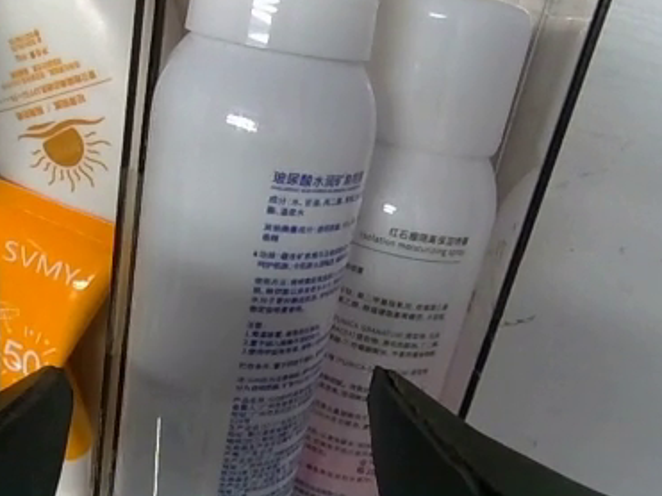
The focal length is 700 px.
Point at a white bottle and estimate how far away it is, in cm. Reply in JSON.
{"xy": [261, 129], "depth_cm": 12.6}
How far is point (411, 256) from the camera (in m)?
0.15
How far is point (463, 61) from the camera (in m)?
0.14
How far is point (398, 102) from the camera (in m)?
0.15
